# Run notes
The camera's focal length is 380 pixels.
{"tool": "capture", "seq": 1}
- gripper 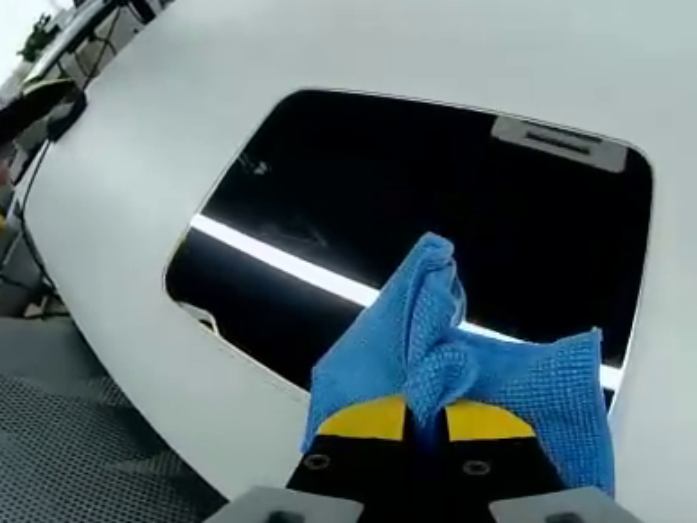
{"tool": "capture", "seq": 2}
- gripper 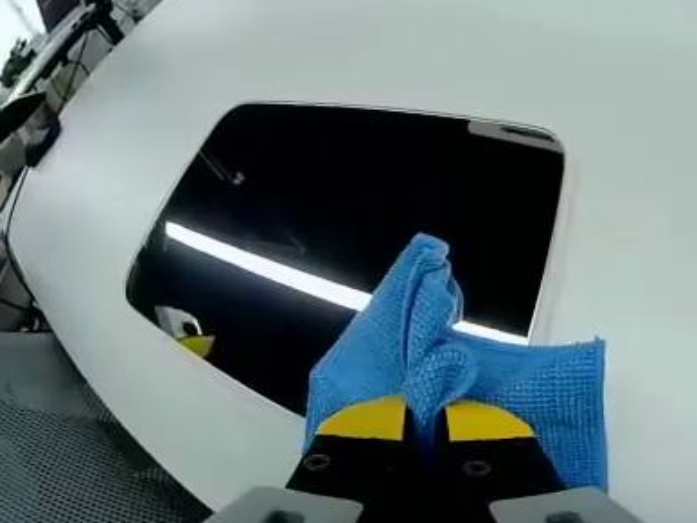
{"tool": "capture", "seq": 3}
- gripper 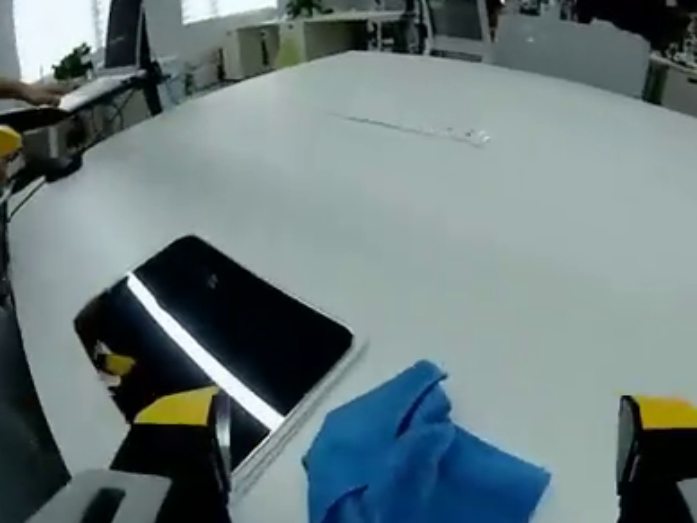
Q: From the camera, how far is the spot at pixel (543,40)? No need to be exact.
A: 86 centimetres
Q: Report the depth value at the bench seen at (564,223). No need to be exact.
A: 34 centimetres
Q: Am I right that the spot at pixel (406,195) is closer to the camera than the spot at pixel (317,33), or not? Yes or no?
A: yes
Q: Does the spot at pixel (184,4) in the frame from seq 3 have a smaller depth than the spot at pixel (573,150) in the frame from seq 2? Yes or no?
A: no
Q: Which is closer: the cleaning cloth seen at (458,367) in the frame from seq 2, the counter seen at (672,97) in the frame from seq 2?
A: the cleaning cloth
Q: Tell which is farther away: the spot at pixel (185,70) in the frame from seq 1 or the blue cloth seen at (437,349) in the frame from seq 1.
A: the spot at pixel (185,70) in the frame from seq 1
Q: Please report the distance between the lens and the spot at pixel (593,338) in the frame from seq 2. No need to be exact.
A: 12 centimetres
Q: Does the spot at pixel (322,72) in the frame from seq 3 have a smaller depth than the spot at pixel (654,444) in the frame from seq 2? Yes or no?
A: no
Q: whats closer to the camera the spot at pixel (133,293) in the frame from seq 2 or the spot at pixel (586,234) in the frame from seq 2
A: the spot at pixel (586,234) in the frame from seq 2
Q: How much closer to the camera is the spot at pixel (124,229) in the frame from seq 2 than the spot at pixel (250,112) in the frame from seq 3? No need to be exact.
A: 46 centimetres
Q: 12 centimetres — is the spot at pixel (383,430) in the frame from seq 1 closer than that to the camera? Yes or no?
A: yes
